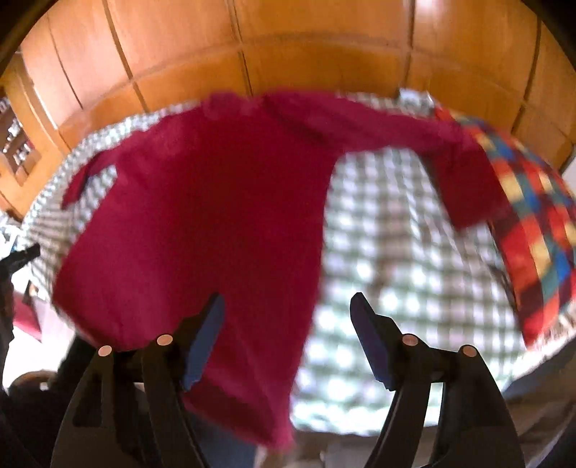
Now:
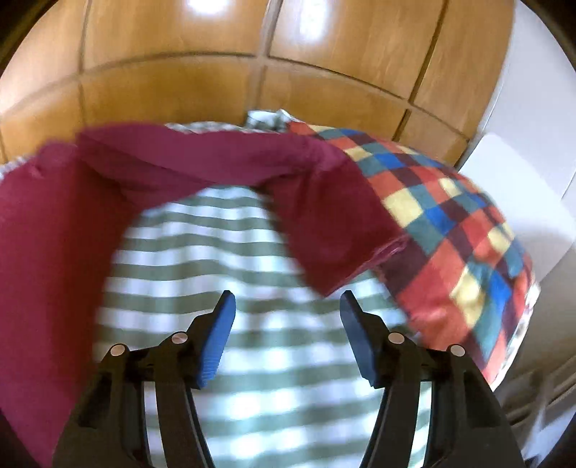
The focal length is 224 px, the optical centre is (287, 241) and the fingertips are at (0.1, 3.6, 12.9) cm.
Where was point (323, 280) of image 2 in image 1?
[460, 221]
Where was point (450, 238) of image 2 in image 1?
[537, 217]
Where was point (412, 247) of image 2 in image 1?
[512, 214]
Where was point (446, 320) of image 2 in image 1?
[525, 266]
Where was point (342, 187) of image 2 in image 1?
[474, 165]
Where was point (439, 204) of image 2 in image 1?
[534, 192]
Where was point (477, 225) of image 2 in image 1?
[558, 216]
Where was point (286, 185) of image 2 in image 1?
[440, 156]
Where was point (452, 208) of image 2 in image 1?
[543, 197]
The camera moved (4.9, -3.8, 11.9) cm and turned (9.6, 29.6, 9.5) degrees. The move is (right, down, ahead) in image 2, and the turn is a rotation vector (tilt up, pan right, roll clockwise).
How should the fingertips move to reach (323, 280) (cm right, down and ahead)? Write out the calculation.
Same point in image 1: (460, 221)
Lens distortion: too large to triangulate
Depth ≈ 16.8 cm
Right of the camera = (x - centre x) · depth / focal length = (323 - 287) · 16.8 / 224 = 2.7 cm
Down from the camera = (y - centre y) · depth / focal length = (280 - 241) · 16.8 / 224 = 2.9 cm
From the fingertips = (right, down, depth) - fingertips = (2.7, 2.9, 16.8) - (0.1, 3.6, 12.9) = (2.6, -0.7, 3.9) cm
Between the fingers? no
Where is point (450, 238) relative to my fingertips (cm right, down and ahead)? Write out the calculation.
Same point in image 1: (537, 217)
Lens distortion: too large to triangulate
Depth ≈ 16.9 cm
Right of the camera ≈ 15.3 cm
Down from the camera ≈ -0.3 cm
From the fingertips = (right, down, depth) - fingertips = (15.3, -0.3, 16.9) - (0.1, 3.6, 12.9) = (15.2, -3.9, 4.0) cm
Between the fingers? no
